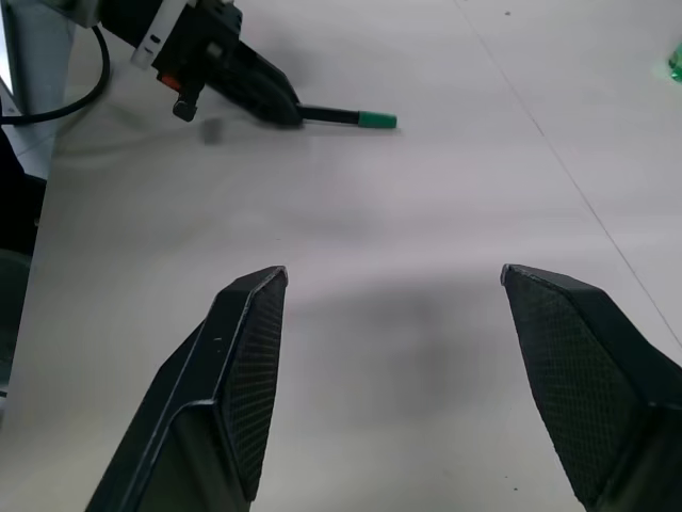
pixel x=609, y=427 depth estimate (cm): 6
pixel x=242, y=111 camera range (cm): 33
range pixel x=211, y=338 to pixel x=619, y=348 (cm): 6
